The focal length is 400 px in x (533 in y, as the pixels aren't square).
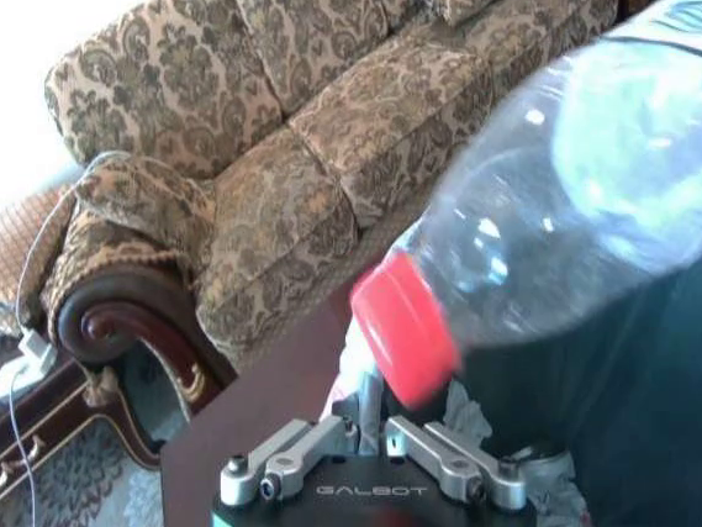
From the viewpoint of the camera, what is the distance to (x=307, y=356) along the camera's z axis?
77.7 cm

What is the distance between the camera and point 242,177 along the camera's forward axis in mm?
1487

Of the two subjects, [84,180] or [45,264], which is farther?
[45,264]

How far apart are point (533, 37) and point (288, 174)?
0.857 m

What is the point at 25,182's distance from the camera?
5.389 ft

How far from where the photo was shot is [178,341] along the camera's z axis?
1.169 meters

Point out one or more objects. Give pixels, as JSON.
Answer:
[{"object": "bottle", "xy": [554, 211]}]

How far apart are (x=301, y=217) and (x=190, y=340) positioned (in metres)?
0.435

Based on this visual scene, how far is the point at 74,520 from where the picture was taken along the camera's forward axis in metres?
1.490

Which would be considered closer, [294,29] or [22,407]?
[22,407]

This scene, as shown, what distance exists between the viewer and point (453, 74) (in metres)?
1.275

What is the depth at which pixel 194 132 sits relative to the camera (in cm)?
153.1

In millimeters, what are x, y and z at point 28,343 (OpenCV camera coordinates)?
(-927, 173, 1106)

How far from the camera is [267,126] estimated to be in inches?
63.95

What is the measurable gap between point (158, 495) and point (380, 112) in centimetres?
126.1

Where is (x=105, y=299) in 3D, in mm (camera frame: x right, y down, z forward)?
(-664, 72, 1051)

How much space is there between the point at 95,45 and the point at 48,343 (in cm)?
79.7
